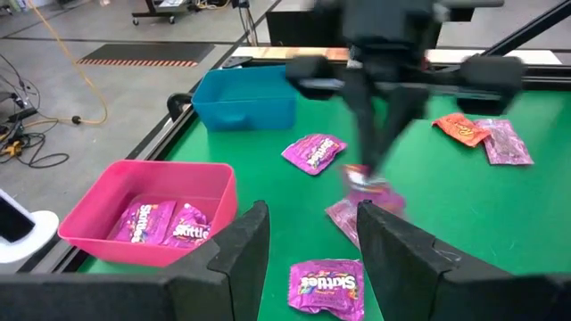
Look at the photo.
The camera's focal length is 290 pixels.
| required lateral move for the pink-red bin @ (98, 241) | left |
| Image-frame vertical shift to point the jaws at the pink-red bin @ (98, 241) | down |
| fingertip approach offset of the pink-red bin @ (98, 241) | 0.16 m |
